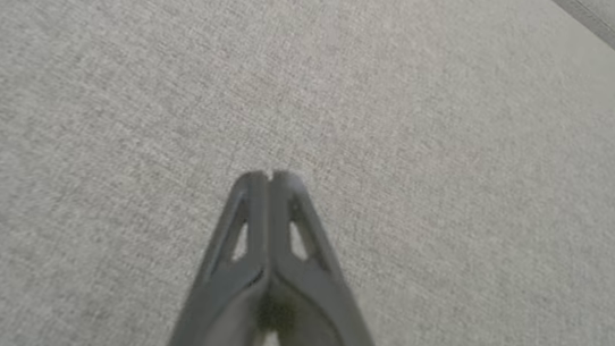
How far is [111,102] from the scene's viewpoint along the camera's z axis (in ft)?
0.495

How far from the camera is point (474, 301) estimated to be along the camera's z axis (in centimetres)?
19.2

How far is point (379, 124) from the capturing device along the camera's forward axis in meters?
0.206

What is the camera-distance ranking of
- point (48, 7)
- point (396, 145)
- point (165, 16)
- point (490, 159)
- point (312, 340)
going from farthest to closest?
1. point (490, 159)
2. point (396, 145)
3. point (165, 16)
4. point (48, 7)
5. point (312, 340)

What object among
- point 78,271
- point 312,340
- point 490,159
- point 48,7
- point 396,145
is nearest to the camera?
point 312,340

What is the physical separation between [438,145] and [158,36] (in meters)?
0.113

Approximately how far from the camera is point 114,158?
145 millimetres

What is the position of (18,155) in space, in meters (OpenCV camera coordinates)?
(-0.071, -0.004, 0.132)

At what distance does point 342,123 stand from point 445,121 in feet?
0.179

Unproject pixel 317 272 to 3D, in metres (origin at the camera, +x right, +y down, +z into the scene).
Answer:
(0.001, 0.014, 0.080)

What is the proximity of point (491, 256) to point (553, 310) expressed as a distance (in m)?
0.031

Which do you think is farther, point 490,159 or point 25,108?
point 490,159

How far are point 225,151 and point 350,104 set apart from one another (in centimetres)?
5.8

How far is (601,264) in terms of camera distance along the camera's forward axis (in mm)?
240

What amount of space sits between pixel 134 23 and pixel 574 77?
10.32 inches

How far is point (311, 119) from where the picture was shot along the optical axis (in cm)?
18.8

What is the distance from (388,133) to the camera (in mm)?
206

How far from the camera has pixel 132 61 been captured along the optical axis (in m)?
0.161

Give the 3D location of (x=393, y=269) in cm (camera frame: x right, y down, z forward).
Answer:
(2.7, 3.0, 17.9)

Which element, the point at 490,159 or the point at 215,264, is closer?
the point at 215,264

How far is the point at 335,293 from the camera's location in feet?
0.252

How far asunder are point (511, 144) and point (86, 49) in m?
0.179

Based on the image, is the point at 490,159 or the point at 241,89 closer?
the point at 241,89
